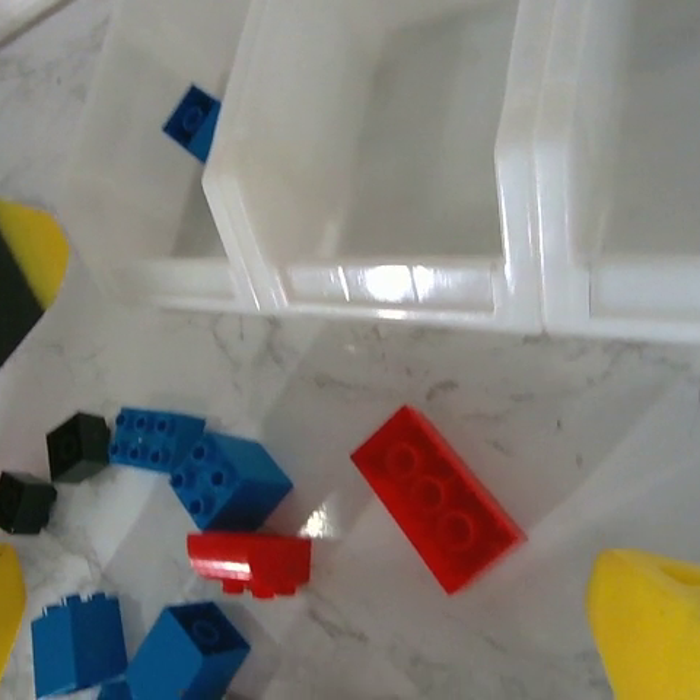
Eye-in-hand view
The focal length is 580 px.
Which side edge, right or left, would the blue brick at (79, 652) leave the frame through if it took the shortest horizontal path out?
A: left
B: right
A: left
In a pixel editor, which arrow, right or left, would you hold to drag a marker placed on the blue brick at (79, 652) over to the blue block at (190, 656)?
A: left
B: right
B: right
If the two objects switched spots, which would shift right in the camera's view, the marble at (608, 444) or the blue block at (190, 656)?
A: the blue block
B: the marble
A: the blue block
